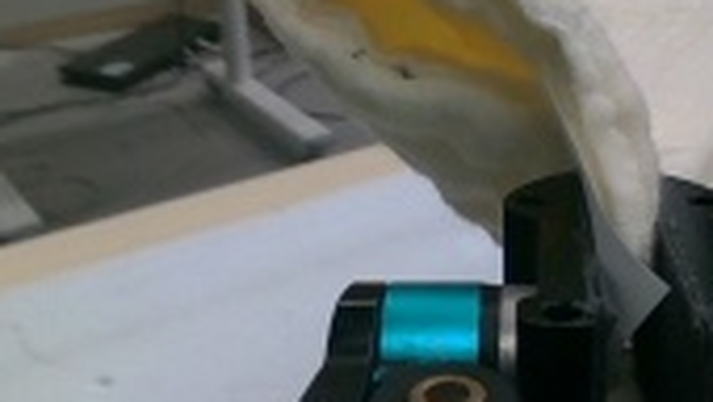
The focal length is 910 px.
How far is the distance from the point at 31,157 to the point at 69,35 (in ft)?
2.156

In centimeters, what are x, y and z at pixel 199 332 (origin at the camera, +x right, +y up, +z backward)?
(-6.9, -6.0, -43.3)

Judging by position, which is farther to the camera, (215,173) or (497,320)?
(215,173)

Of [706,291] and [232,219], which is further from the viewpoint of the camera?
[232,219]

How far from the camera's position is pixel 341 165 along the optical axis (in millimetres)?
596

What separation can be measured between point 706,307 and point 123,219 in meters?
0.502

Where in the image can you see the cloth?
(555, 64)

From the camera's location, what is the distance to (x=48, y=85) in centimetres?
240.6

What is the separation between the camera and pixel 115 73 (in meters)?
2.335

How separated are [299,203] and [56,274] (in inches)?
5.09

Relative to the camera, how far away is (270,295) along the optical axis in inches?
17.92

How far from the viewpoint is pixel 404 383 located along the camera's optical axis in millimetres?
72

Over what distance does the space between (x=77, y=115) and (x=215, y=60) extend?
339 millimetres

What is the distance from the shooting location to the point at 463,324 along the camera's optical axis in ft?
0.272

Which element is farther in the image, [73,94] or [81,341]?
[73,94]

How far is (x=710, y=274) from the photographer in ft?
0.265

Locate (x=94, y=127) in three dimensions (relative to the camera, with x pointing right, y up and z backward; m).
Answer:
(-0.572, 0.164, -2.175)

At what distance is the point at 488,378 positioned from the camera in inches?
2.79
